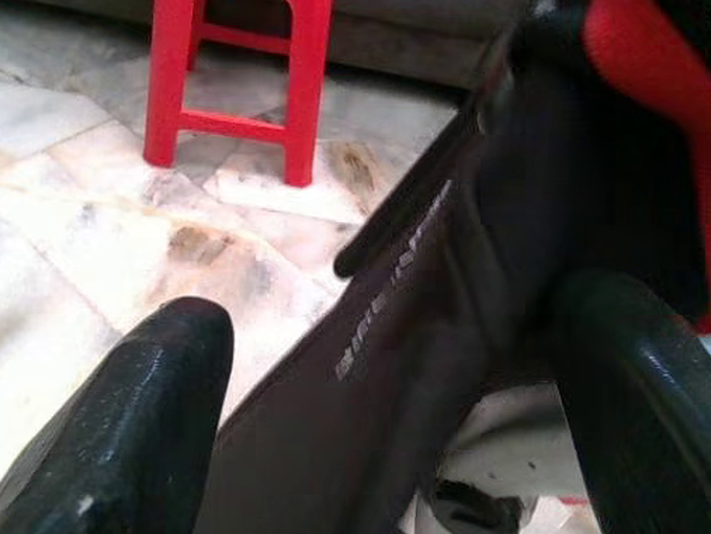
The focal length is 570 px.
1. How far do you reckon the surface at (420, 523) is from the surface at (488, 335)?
~20.3 in
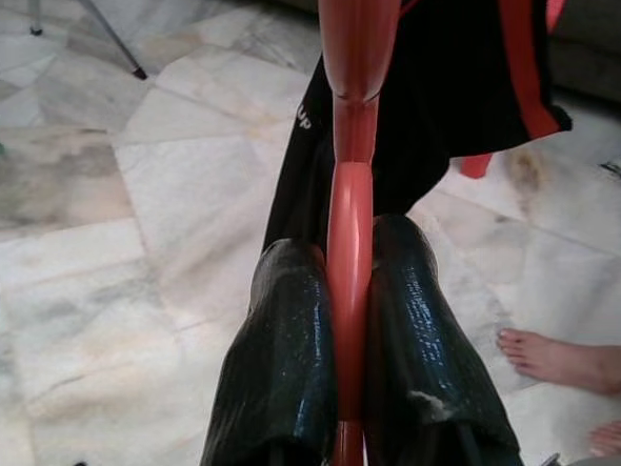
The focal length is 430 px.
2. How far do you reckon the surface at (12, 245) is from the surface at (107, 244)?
~7.9 in
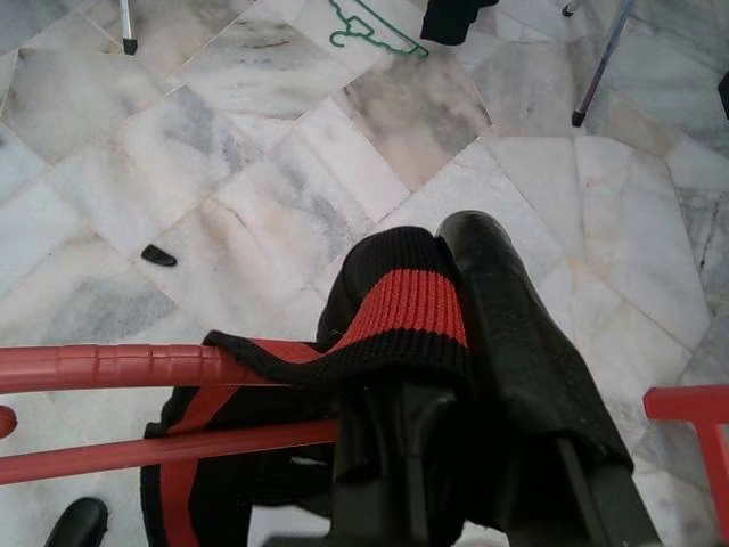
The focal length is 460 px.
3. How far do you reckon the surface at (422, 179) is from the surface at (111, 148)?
~25.7 in
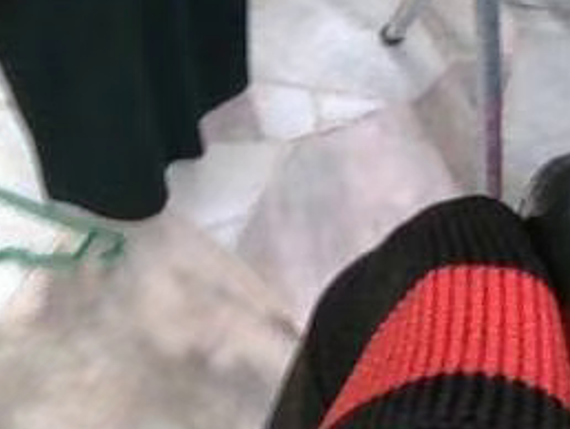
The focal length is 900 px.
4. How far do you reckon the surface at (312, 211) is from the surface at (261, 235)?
~2.6 in
